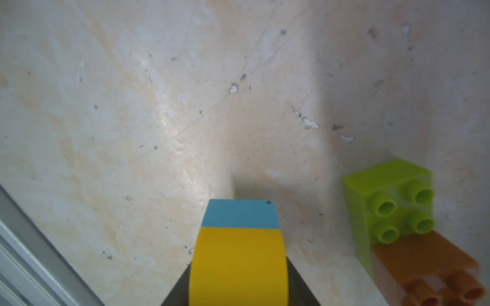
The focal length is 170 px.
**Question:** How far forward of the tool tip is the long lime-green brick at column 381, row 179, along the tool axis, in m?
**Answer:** 0.011 m

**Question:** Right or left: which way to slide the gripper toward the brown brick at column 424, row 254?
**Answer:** Right

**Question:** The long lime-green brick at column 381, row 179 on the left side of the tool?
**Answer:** Nope

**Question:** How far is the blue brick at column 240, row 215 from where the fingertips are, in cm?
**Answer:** 3.1 cm

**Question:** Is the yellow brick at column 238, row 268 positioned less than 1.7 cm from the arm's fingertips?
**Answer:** Nope

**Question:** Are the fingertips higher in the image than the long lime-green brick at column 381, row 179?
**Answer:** Nope

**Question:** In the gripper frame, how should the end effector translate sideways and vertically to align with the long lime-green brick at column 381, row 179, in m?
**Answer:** 0.070 m right; 0.041 m up

